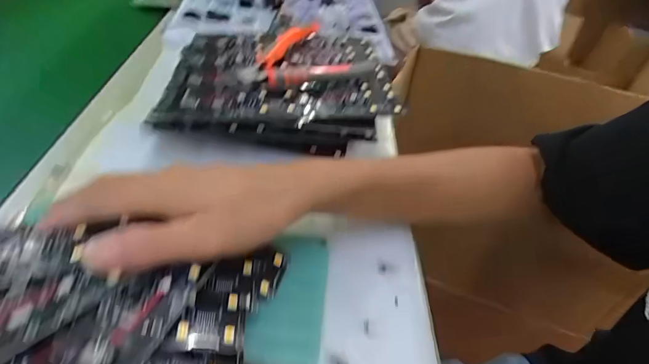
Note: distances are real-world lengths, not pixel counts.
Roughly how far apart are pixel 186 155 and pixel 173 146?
0.014 m

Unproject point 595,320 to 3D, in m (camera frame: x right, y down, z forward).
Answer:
(0.397, 0.203, 0.548)

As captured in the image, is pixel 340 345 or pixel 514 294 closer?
pixel 340 345

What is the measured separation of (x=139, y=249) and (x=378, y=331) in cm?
15.8

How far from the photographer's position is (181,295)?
0.207 metres

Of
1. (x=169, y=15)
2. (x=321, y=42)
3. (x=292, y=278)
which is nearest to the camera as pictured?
(x=292, y=278)

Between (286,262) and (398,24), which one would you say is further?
(398,24)

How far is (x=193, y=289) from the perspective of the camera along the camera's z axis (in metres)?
0.217

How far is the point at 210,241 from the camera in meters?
0.213

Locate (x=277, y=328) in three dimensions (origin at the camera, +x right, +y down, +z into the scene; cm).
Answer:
(-3.0, 9.4, 23.9)

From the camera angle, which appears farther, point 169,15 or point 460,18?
point 460,18

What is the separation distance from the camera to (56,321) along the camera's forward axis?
0.580ft

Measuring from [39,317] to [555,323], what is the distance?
655 millimetres

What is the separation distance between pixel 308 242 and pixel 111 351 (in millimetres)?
148

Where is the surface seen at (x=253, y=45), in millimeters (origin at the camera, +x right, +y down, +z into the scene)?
(-80, -155, 424)

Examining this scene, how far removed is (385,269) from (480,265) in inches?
14.22

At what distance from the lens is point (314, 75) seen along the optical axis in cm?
36.4

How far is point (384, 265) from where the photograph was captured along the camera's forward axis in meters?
0.295

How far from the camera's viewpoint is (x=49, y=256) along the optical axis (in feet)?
0.673

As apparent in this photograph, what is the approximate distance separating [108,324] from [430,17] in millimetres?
890

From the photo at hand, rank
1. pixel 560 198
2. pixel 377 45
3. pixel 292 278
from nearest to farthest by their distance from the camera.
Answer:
pixel 292 278
pixel 560 198
pixel 377 45

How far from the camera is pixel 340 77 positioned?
1.217 feet

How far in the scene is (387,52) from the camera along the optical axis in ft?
1.879
